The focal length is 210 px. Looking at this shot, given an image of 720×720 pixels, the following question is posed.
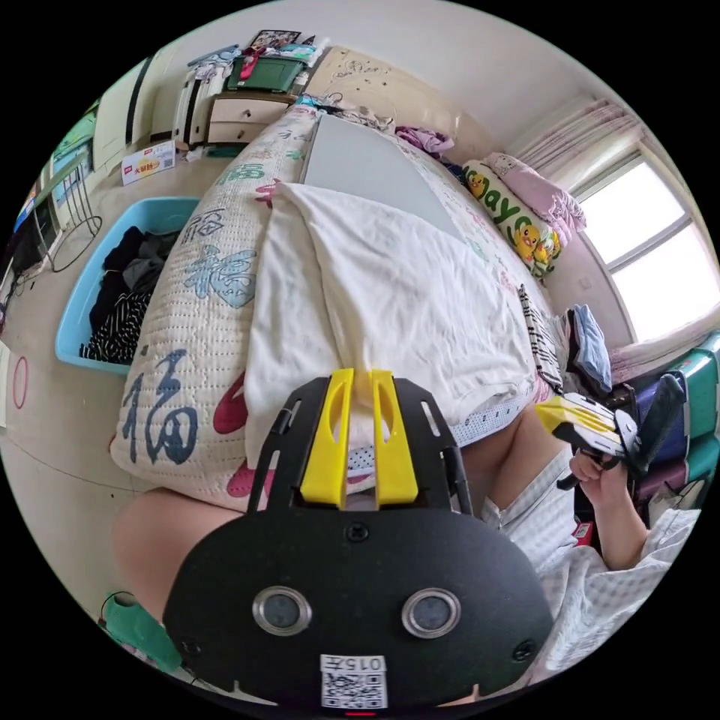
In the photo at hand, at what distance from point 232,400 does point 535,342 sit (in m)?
0.76

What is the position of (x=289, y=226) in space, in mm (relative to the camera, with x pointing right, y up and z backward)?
(-86, 169, -211)

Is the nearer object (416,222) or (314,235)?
(314,235)

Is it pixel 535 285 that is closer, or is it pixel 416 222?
pixel 416 222

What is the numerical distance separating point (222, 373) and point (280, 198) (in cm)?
25.4

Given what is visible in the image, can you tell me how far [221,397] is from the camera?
0.442ft

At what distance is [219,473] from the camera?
121 mm

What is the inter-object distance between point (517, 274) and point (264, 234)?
1.01 meters

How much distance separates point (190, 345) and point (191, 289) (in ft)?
0.20

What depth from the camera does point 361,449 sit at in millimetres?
174

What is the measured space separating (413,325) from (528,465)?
39.5 cm

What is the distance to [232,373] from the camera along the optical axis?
14.5 centimetres

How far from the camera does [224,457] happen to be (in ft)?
0.41

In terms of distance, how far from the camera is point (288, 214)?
217mm

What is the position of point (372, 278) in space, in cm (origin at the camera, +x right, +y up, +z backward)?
(1.2, 9.7, -22.0)

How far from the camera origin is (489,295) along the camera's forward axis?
35.5cm

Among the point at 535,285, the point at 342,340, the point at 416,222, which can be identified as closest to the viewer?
the point at 342,340

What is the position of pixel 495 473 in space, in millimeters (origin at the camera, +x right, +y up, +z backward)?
(303, -241, -384)

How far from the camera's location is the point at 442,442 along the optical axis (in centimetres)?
7.7

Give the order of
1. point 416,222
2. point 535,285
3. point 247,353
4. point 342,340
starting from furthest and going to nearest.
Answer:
point 535,285
point 416,222
point 342,340
point 247,353

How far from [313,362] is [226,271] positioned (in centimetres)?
13.2

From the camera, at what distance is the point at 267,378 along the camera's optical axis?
146 mm
